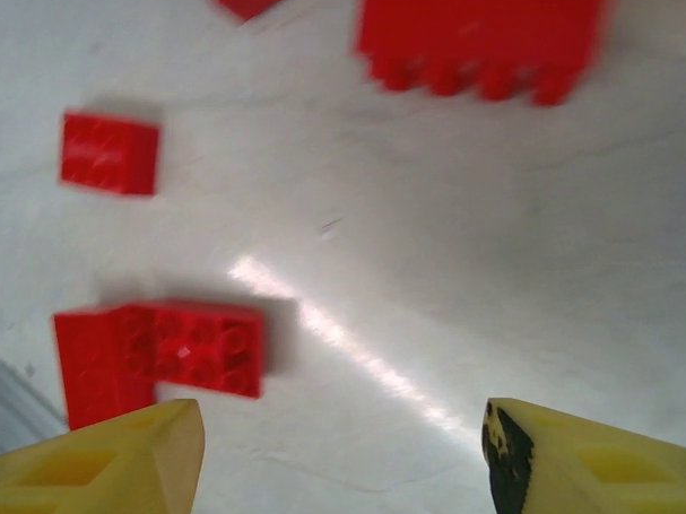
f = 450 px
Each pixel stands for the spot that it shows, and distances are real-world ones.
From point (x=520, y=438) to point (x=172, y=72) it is 18.4 cm.
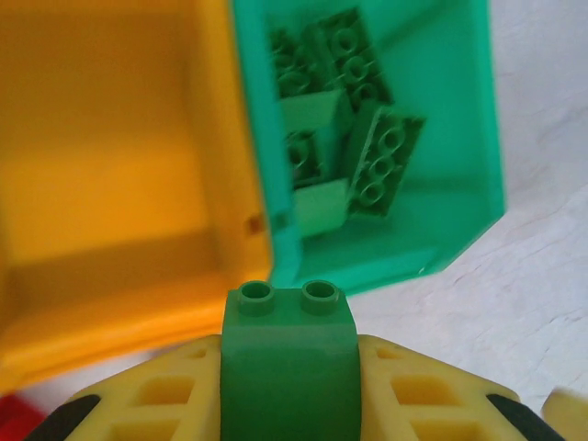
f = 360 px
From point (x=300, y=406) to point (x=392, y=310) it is 19.5 cm.
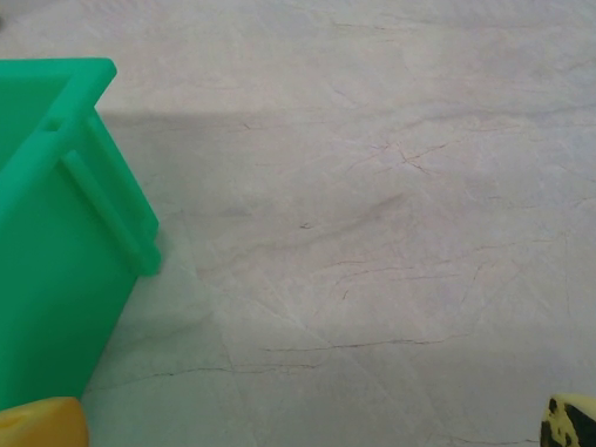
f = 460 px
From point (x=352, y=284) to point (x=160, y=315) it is 7.7 cm.
